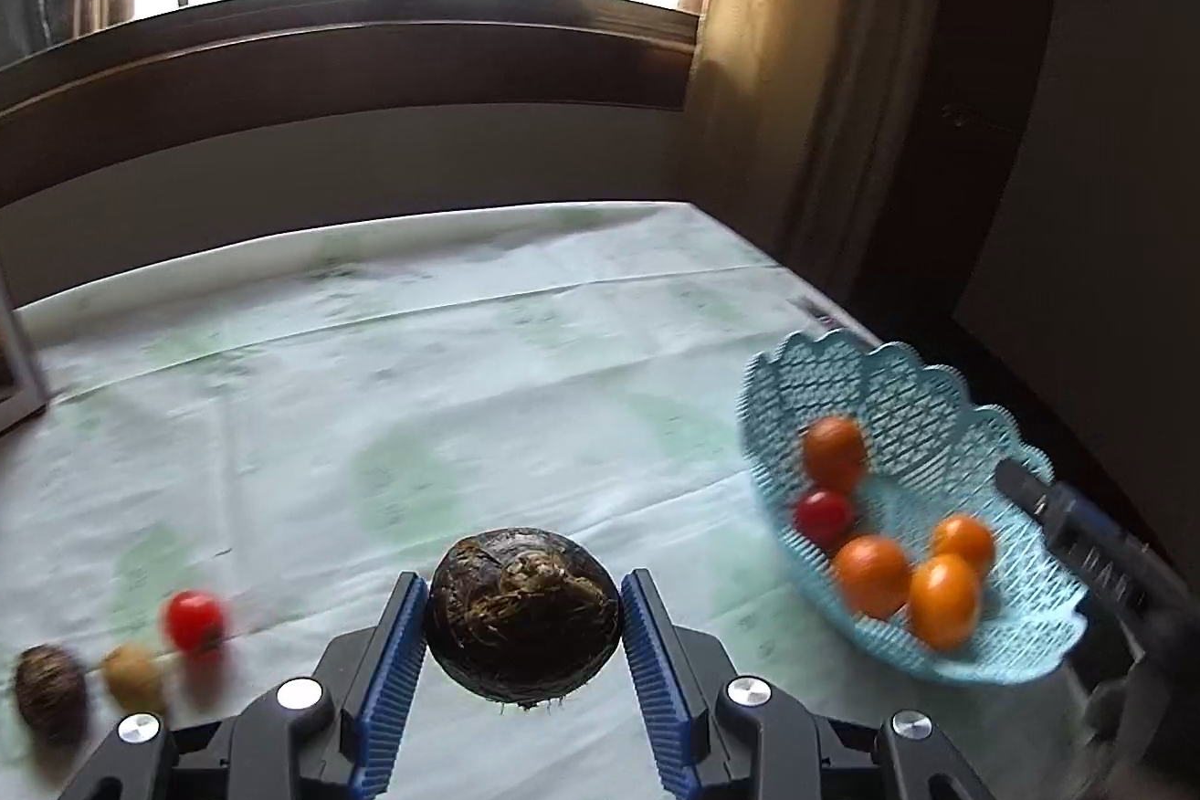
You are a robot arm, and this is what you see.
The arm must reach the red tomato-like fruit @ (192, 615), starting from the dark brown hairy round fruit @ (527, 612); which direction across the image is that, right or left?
Left
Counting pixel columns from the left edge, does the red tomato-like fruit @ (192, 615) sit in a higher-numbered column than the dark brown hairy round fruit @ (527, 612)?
No
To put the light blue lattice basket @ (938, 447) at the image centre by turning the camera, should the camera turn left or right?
Right
